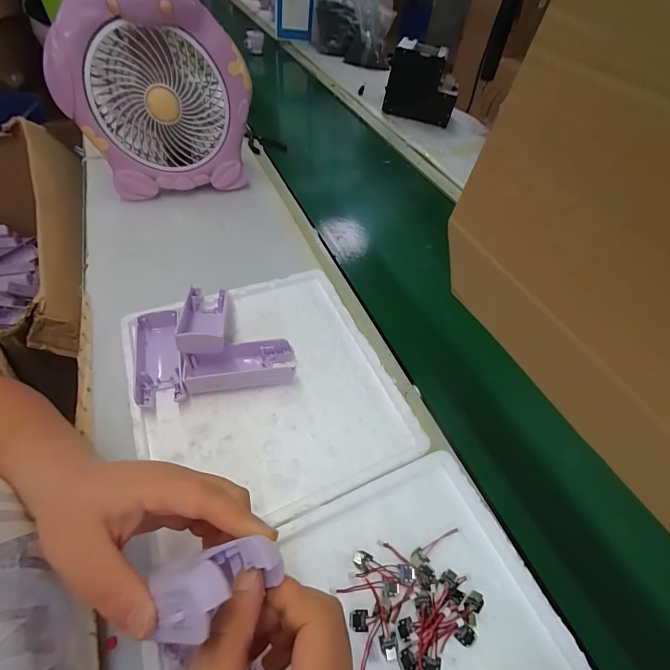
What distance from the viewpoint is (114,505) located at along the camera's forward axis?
7.37 inches

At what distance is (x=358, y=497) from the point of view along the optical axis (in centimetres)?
29.6

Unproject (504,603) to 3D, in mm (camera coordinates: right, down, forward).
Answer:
(131, 206, 262)

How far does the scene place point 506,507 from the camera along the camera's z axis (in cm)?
36.0

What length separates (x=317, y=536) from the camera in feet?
0.907

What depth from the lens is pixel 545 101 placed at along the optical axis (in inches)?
6.40

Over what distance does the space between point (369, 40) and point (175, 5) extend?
2.879 feet

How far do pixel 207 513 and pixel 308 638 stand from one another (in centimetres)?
7.7

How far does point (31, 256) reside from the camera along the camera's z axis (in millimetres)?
906

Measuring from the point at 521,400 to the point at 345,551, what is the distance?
254 mm

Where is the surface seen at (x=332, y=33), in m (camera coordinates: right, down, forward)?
(-0.009, -1.071, 1.210)

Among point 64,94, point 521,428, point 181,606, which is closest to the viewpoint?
point 181,606

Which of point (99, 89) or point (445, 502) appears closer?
point (445, 502)

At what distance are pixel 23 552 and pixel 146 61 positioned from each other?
1.932 ft

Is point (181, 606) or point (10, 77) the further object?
point (10, 77)

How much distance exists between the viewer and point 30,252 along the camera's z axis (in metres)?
0.901

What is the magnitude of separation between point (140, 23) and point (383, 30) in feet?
3.172

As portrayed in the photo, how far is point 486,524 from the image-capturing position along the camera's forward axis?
292 millimetres

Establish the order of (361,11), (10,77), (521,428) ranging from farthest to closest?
(10,77) > (361,11) > (521,428)

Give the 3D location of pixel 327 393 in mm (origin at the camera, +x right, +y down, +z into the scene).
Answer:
(-8, 64, 368)

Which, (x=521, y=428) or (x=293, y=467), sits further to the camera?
(x=521, y=428)

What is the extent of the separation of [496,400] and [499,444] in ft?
0.166

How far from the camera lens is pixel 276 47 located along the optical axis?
1.333 meters
